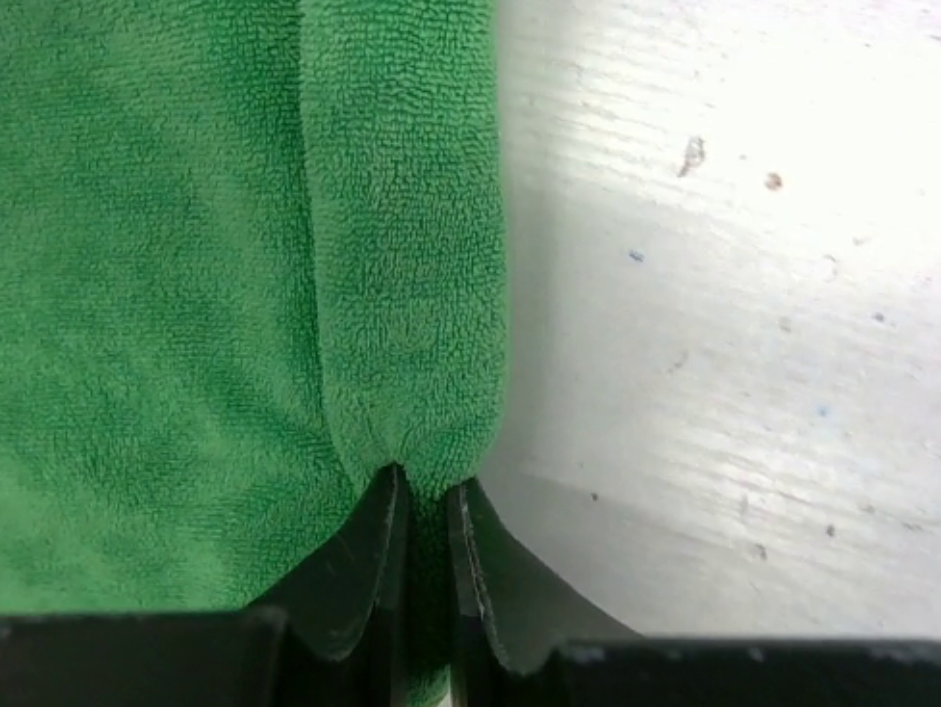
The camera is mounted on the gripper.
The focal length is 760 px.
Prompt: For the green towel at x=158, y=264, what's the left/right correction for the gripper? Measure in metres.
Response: About 0.053 metres to the left, I think.

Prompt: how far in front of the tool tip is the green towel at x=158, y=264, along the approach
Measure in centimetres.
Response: 3.2 centimetres forward.

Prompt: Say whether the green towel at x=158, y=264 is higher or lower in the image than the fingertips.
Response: The green towel at x=158, y=264 is higher in the image.

